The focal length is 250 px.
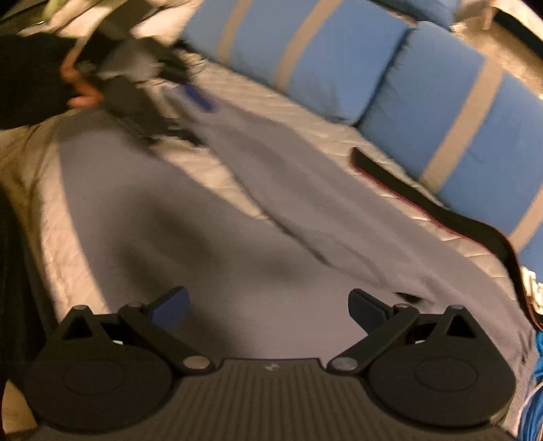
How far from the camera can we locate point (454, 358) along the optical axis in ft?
0.158

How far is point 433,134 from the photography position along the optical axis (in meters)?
0.368

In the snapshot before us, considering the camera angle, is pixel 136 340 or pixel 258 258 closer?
pixel 136 340

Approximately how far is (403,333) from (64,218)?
34.3 centimetres

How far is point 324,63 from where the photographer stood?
1.440 ft

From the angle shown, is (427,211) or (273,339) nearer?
(273,339)

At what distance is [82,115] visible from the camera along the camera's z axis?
363 mm

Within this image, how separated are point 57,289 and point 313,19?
661mm

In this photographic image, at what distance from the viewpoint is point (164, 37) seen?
20.23 inches

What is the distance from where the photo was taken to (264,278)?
0.741ft

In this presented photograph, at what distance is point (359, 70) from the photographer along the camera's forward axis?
0.419 m

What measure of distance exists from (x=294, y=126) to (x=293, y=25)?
0.898 feet

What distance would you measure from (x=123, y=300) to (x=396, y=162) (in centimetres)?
49.7

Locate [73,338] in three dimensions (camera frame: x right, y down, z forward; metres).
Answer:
(-0.068, 0.037, 0.062)

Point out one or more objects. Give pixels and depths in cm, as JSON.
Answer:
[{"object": "dark strap", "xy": [403, 189], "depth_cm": 39.0}, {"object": "pale quilted mattress", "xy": [237, 85], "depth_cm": 54.4}]

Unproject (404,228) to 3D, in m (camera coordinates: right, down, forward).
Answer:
(0.196, -0.003, 0.331)

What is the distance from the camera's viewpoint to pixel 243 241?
248 mm

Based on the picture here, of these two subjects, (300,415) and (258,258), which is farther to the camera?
(258,258)
